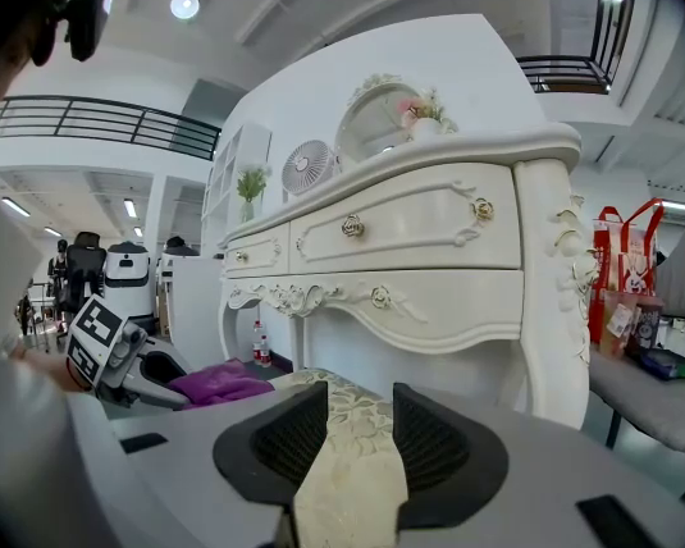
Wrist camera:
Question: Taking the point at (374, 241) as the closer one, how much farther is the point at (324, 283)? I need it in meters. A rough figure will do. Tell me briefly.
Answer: It's 0.08 metres deeper.

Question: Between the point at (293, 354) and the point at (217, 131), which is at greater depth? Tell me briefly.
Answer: The point at (217, 131) is further away.

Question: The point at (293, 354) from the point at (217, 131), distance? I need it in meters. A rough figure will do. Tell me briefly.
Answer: They're about 4.87 metres apart.

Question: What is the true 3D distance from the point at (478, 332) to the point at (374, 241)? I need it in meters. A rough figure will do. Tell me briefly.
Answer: I get 0.17 metres.

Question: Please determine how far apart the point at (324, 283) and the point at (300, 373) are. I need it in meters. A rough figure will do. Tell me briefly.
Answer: About 0.17 metres, straight-line.

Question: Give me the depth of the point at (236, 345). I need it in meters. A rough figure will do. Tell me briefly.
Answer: 0.74 metres, roughly.

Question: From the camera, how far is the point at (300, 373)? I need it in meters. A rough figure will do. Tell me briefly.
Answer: Somewhere near 0.33 metres.

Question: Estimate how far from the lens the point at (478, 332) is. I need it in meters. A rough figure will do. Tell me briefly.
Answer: Close to 0.17 metres.

